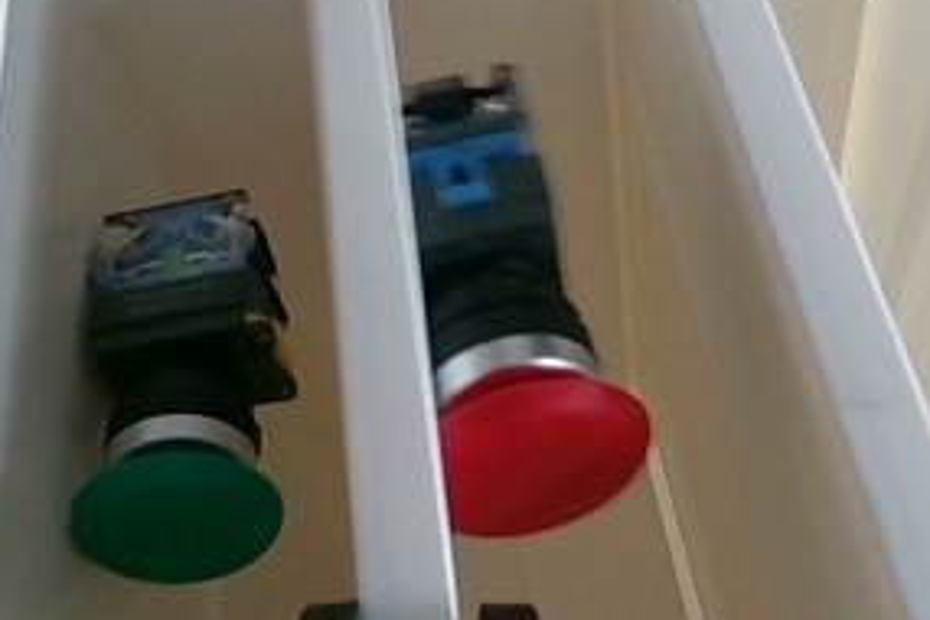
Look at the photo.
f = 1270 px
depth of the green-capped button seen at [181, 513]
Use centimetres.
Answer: 24 centimetres
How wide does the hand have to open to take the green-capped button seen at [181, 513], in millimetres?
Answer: 38 millimetres
